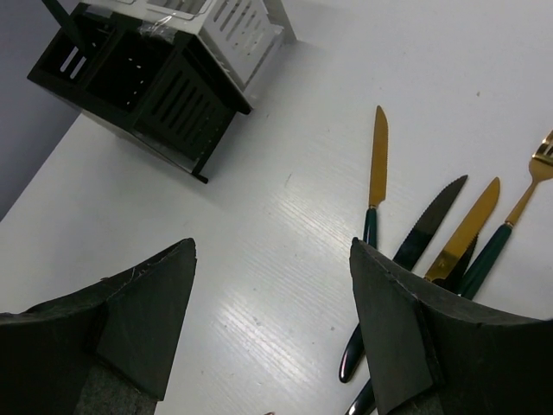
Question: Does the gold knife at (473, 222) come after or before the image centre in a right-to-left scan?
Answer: before

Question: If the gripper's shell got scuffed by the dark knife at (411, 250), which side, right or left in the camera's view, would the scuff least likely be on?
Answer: left

